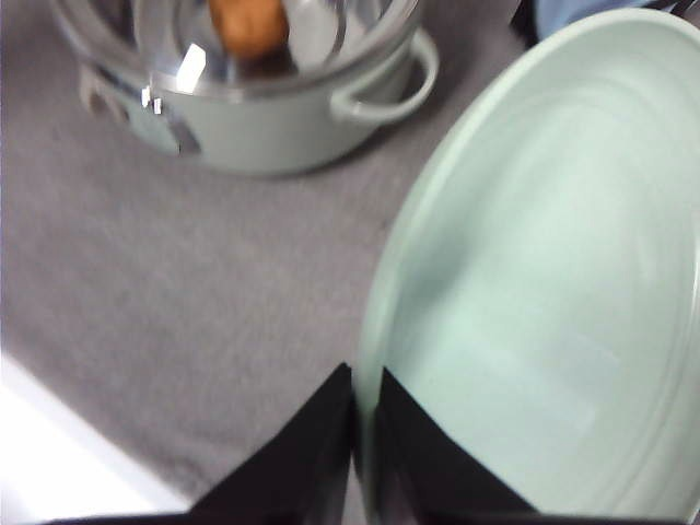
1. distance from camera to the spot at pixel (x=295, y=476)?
3.0 inches
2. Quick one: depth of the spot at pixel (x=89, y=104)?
12.5 inches
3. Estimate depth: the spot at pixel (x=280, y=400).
14.4 inches
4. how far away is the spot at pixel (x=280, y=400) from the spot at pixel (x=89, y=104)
9.4 inches
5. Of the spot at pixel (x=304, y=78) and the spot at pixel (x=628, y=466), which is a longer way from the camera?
the spot at pixel (x=304, y=78)
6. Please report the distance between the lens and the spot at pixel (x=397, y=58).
12.0 inches
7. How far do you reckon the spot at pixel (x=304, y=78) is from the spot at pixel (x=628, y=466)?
9.5 inches
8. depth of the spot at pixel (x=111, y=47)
11.2 inches
